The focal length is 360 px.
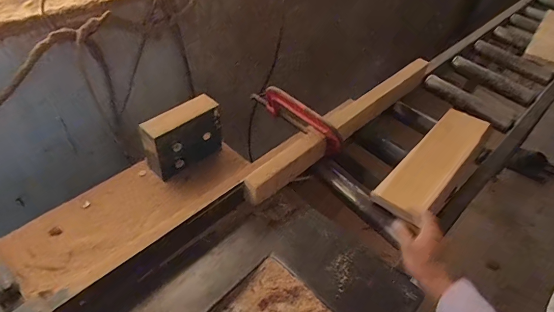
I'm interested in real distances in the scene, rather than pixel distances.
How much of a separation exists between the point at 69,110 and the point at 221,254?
0.570m

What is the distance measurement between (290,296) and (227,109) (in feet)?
3.380

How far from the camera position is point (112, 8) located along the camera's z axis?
3.045 ft

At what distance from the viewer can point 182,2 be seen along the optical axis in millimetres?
1021

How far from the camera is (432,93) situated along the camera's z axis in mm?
1295

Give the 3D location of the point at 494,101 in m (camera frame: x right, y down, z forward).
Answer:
(0.736, -0.185, 1.222)

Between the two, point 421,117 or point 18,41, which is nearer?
point 18,41

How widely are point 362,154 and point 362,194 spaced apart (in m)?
0.225

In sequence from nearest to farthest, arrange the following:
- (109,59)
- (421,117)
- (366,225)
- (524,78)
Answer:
(366,225)
(109,59)
(421,117)
(524,78)

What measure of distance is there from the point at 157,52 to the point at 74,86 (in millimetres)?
259

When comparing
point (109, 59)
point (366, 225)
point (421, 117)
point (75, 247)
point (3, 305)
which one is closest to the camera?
point (3, 305)

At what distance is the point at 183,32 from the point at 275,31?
352mm

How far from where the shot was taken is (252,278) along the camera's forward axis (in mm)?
703

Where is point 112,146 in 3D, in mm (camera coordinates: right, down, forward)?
(-480, -29, 1050)

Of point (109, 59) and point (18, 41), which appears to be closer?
point (18, 41)

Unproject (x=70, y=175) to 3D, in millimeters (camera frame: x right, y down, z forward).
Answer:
(-588, 56, 1027)

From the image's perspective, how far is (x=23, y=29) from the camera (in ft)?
2.552

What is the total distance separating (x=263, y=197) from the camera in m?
0.748

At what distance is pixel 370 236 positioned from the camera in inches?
33.19

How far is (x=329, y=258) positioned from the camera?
2.375 ft

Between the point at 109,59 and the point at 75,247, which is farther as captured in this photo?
the point at 109,59

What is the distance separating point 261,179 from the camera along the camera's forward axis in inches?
29.83

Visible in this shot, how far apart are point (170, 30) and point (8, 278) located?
726 mm
